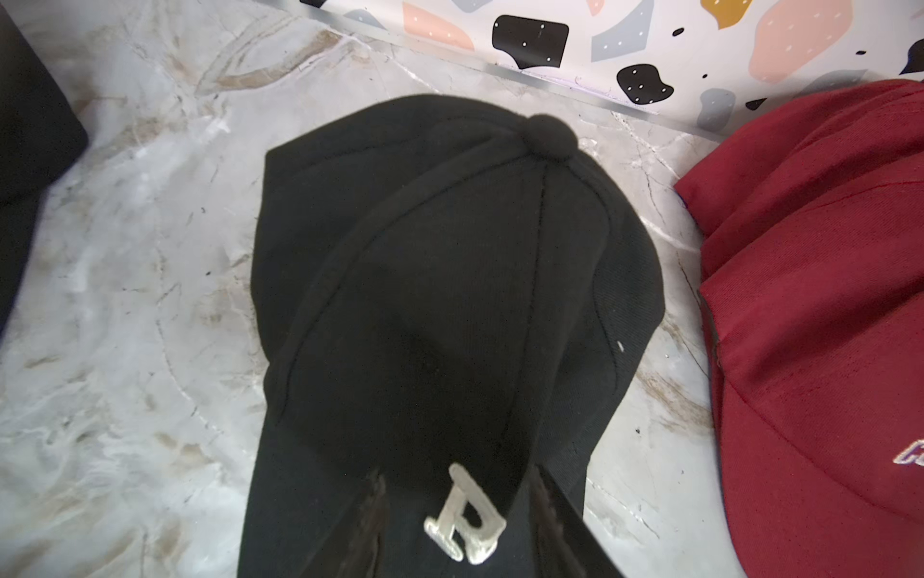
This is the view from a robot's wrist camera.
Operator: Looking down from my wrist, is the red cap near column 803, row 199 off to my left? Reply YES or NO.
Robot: NO
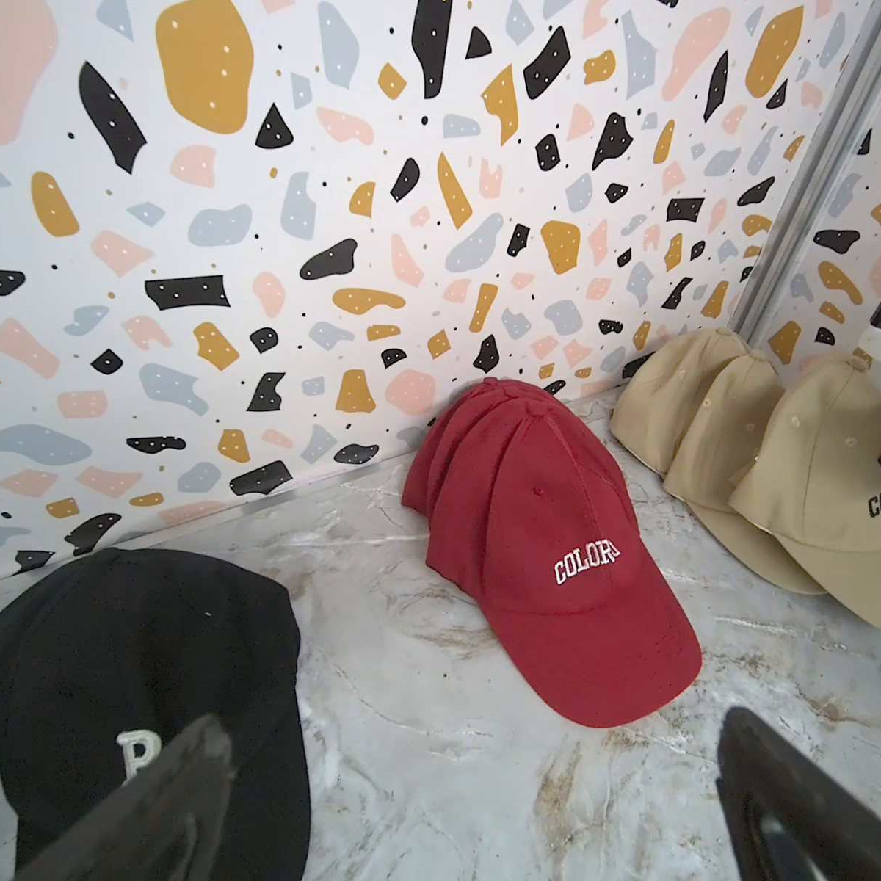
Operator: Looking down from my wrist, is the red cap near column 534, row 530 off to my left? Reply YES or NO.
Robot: NO
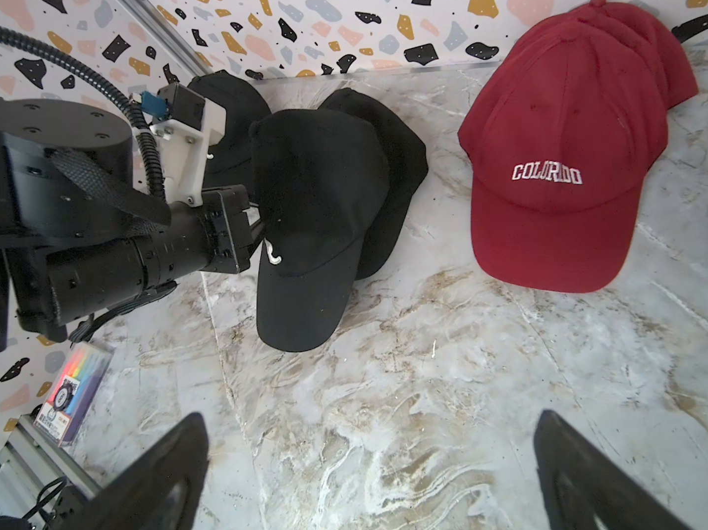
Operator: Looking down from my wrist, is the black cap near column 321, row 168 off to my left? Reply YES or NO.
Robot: YES
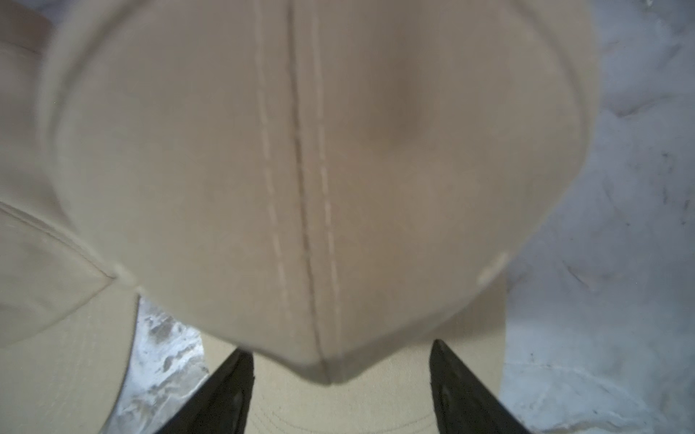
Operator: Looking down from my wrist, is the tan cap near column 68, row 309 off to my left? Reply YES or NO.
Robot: YES
